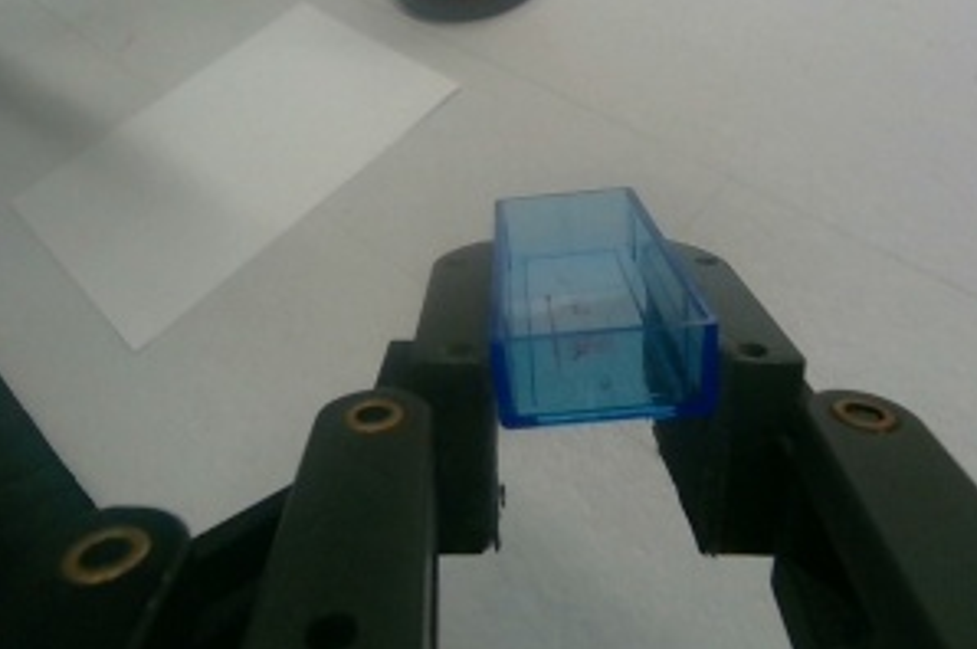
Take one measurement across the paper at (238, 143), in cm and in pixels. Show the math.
Physical size: about 14.7 cm
Endpoints: (75, 277), (370, 37)
Size in pixels = sqrt((370 - 75)^2 + (277 - 37)^2) = 380 px
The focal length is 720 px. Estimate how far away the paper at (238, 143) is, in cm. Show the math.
Depth = focal length * physical size / size in pixels = 720 * 14.7 / 380 = 27.9 cm
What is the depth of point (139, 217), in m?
0.259
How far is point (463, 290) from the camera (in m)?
0.095
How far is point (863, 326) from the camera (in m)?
0.197
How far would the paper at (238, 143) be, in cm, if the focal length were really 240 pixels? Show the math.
Depth = focal length * physical size / size in pixels = 240 * 14.7 / 380 = 9.3 cm
